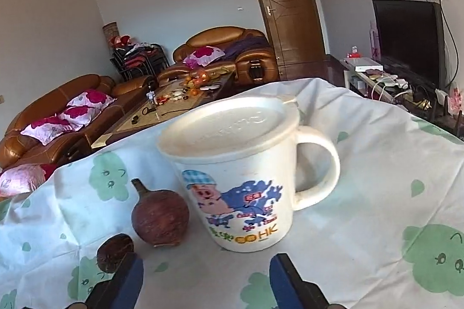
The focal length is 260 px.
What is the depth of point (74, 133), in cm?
206.8
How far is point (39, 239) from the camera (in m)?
0.256
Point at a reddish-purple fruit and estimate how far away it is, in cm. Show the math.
Position in the image: (160, 215)
Edges: (132, 212), (188, 212)
Size in pixels = 188 - 132 = 56 px
Actual size ≈ 4.8 cm
Distance = focal length · actual size / size in pixels = 260 · 4.8 / 56 = 22.3 cm
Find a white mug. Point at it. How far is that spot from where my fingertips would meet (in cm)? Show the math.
Where the fingertips would meet: pixel (206, 262), depth ≈ 12.9 cm
White mug: pixel (231, 152), depth ≈ 13.9 cm
Ahead = object depth - fingertip depth = 13.9 - 12.9 = 1.0 cm
Right of the fingertips ≈ 1.3 cm
Down from the fingertips ≈ -5.7 cm
Straight-line distance = √(ahead² + right² + down²) = √(1.0² + 1.3² + (-5.7)²) = 5.9 cm
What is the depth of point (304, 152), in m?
0.219
